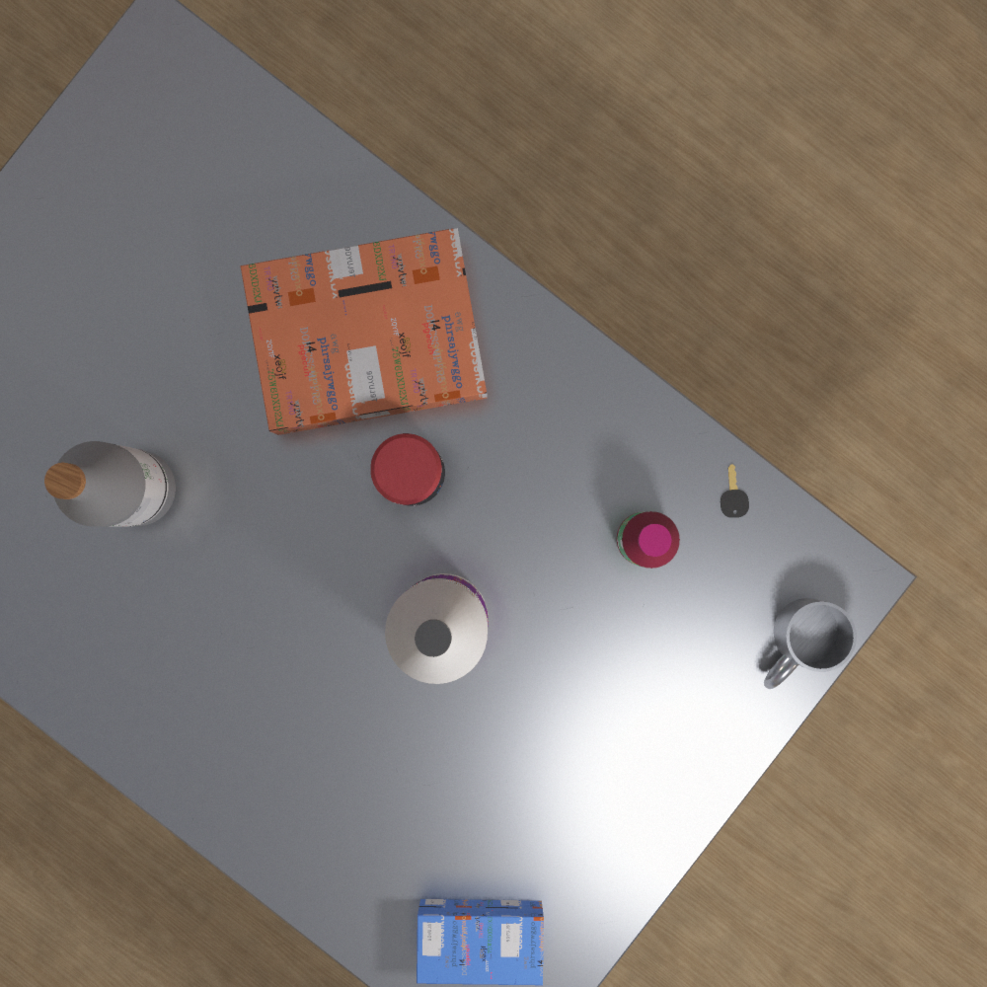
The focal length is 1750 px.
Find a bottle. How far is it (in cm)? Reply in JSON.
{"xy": [437, 629], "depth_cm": 142.4}
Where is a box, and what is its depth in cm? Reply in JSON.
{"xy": [363, 332], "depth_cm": 166.6}
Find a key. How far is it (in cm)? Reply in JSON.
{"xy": [733, 497], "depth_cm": 173.4}
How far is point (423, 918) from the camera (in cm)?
165.7
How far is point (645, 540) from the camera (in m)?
1.61
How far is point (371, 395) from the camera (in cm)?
166.5
